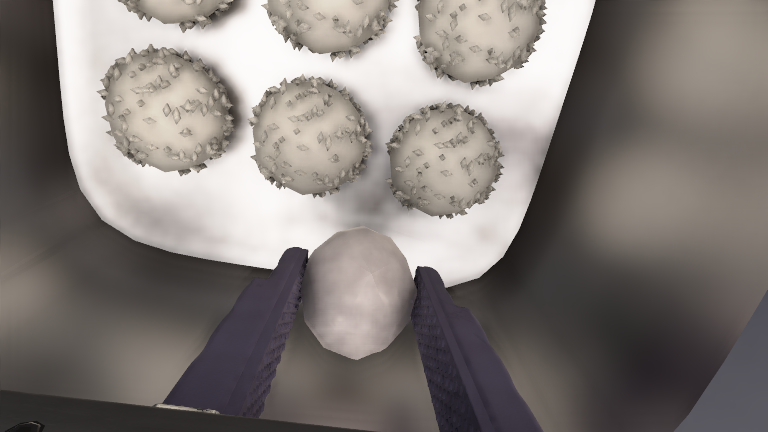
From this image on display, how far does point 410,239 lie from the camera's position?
0.928ft

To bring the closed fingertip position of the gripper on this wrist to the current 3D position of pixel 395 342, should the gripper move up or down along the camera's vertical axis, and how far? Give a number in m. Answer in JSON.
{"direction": "down", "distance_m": 0.040}

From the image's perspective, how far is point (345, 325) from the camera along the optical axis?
16.3 cm

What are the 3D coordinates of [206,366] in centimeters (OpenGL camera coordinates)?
(-4.3, -3.7, -9.9)

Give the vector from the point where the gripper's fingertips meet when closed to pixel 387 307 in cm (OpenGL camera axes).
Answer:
(1.4, -0.5, 3.9)

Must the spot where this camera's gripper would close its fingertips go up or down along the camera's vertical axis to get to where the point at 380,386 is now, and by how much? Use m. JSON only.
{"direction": "down", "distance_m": 0.051}

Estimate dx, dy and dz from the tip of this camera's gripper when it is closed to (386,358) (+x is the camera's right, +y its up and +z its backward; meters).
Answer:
(0.014, -0.044, -0.012)

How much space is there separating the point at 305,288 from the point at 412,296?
0.05 m

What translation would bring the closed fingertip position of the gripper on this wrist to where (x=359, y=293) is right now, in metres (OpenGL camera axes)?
(0.002, 0.001, 0.041)

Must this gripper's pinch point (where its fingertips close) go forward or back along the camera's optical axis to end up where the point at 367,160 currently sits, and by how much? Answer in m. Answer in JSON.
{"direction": "forward", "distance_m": 0.057}

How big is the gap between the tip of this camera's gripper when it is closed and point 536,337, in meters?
0.10

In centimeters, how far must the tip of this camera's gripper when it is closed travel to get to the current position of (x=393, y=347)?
4.9

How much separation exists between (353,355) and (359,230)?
0.177 ft

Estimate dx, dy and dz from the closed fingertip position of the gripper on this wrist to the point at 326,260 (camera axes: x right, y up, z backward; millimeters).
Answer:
(-12, 13, 33)

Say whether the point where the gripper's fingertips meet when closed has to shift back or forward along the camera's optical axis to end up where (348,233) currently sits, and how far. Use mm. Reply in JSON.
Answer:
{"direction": "back", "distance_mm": 24}

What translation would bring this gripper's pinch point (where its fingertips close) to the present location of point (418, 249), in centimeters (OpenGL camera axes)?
(3.7, 0.9, -8.0)

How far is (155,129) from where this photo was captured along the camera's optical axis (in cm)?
21.5

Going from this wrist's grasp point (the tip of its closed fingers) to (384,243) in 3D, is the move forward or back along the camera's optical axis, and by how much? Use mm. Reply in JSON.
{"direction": "back", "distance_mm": 24}

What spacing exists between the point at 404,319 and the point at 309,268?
0.05 meters

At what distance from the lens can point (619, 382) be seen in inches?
6.33
